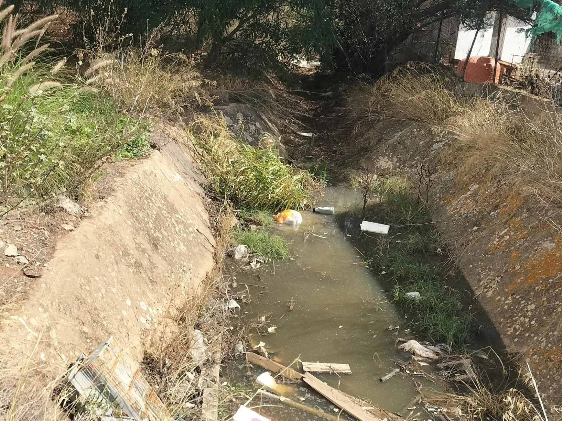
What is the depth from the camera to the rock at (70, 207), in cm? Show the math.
Opposite edges: (56, 197), (86, 214)
Actual size across the line of sight: about 26.6 cm
Size in the image = sqrt((86 - 56)^2 + (214 - 197)^2) = 34 px
Focal length: about 530 px
Depth = focal length * actual size / size in the image = 530 * 26.6 / 34 = 414.6 cm
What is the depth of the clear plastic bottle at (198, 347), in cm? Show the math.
Opposite edges: (199, 330), (197, 364)
Actual size across the line of sight: about 25.9 cm
Size in the image = sqrt((199 - 197)^2 + (364 - 330)^2) = 34 px
Depth = focal length * actual size / size in the image = 530 * 25.9 / 34 = 403.7 cm
